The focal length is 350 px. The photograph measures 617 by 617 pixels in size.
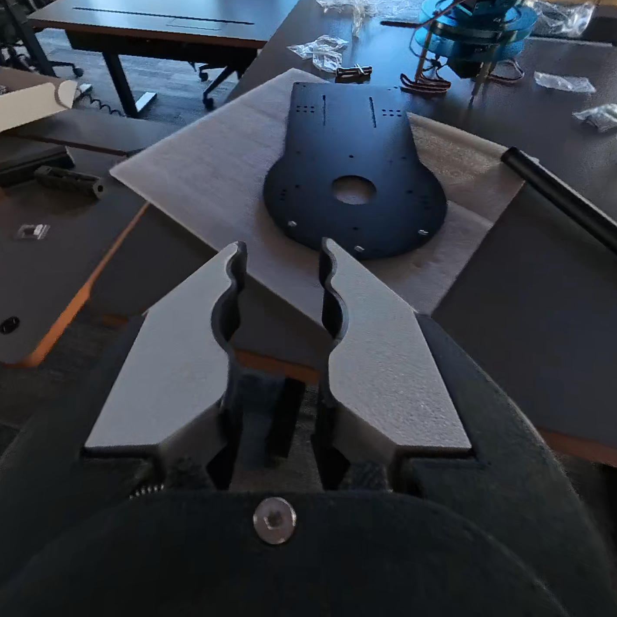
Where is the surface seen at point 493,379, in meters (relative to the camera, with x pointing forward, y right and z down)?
(0.234, 0.114, 0.042)

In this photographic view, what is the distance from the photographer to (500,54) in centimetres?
36.6

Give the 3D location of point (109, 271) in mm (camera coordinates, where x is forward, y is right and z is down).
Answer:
(260, -156, -30)

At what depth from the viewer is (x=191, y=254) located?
0.896ft

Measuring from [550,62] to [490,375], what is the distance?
49.2 centimetres

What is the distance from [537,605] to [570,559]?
1.2cm

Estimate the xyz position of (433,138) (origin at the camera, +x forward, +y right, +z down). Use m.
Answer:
(0.359, 0.128, -0.179)

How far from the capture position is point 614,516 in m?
1.15

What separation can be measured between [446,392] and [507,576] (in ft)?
0.10

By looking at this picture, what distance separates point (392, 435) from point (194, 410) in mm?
38

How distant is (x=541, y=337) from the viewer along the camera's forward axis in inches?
9.88

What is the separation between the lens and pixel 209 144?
0.34 m

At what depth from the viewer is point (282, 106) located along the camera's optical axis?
38.4 centimetres

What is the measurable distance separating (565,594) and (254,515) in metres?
0.04

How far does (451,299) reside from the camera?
26.3cm

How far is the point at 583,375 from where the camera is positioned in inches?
9.40

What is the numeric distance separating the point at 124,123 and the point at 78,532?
1.21m

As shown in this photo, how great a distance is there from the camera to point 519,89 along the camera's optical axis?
1.401ft
